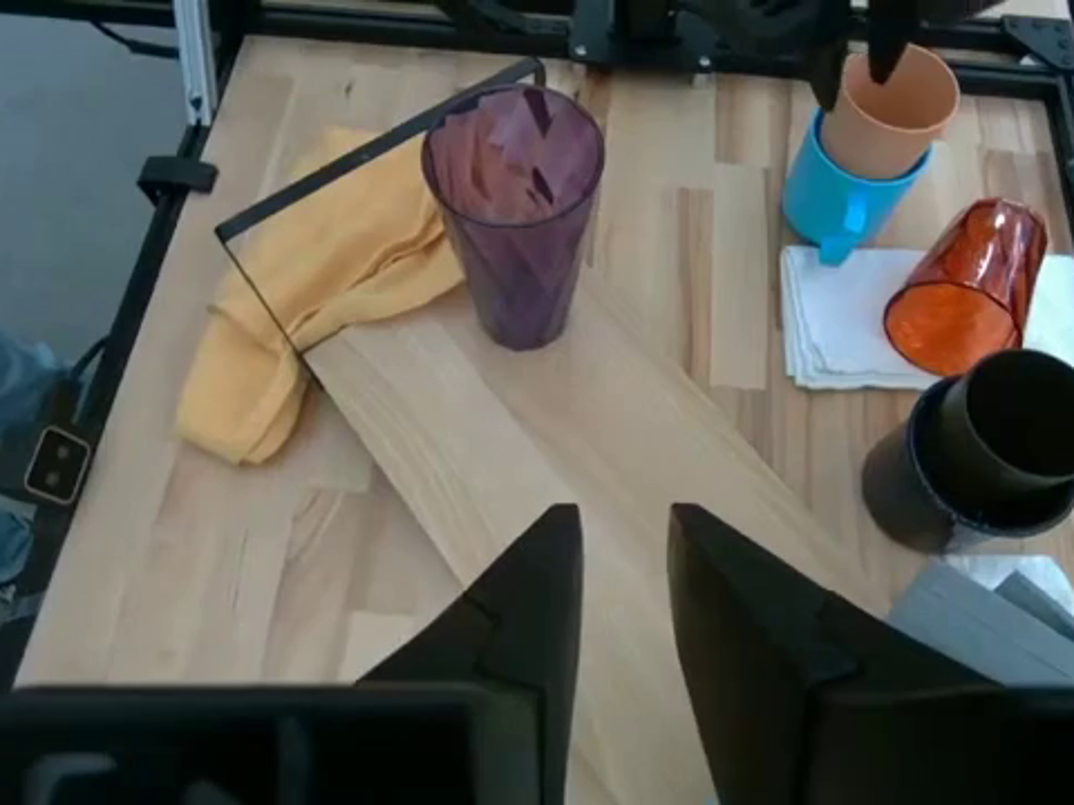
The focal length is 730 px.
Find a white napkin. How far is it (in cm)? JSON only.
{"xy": [842, 356], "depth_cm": 53.5}
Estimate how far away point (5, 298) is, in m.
1.464
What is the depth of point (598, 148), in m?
0.358
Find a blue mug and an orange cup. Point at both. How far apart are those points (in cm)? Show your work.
Blue mug: pixel (835, 202), depth ≈ 51.8 cm
Orange cup: pixel (956, 314), depth ≈ 50.0 cm
Offset in the image plane ≈ 11.3 cm
Depth offset = 51.8 − 50.0 = 1.8 cm
Straight-line distance = √(offset in the image plane² + depth offset²) = √(11.3² + 1.8²) = 11.4 cm
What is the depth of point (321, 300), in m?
0.509
